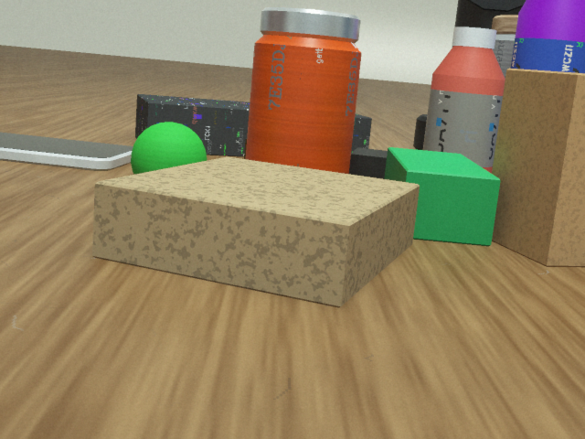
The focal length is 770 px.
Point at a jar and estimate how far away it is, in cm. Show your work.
Position in the image: (304, 89)
Edge pixels: (252, 83), (356, 94)
Apparent size = √((356 − 252)² + (94 − 83)²) = 105 px
True size ≈ 6.0 cm
Distance from the camera = focal length × true size / apparent size = 770 × 6.0 / 105 = 44.0 cm
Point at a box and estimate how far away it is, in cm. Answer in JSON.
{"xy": [257, 226], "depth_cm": 25.6}
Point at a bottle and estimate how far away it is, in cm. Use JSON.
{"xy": [466, 98], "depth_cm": 53.4}
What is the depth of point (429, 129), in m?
0.556
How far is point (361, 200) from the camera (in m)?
0.287
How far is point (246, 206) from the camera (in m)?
0.257
